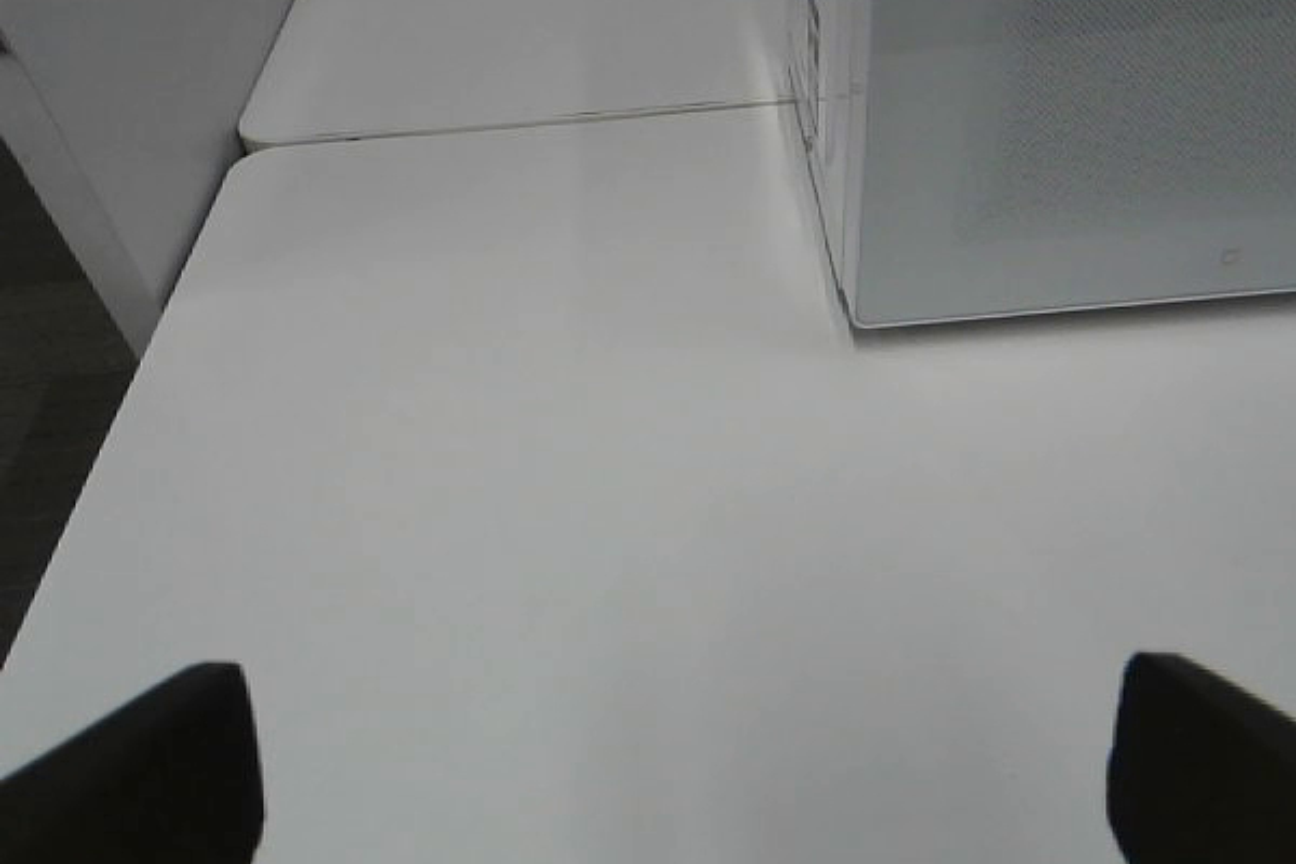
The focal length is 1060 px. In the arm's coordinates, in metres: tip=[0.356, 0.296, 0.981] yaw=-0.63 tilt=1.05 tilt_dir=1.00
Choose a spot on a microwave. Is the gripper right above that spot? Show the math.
Microwave: pixel (1029, 147)
Spot straight below the gripper: below the picture
Gap right in the picture: about 0.130 m
Gap up in the picture: about 0.331 m
Picture right, in the arm's axes = (cos(yaw), sin(yaw)) = (cos(-0.63), sin(-0.63)) = (0.808, -0.589)
Picture up, in the arm's axes = (-sin(yaw), cos(yaw)) = (0.589, 0.808)
Move = gap right * picture right + gap up * picture up = 0.130 * (0.808, -0.589) + 0.331 * (0.589, 0.808) = (0.300, 0.191) m
New position = tip + move = (0.356, 0.296) + (0.300, 0.191) = (0.656, 0.487) m
Length of the move = sqrt(0.300^2 + 0.191^2) = 0.356 m
Lined up (within 0.02 m)? 0.356 >= 0.02, so no
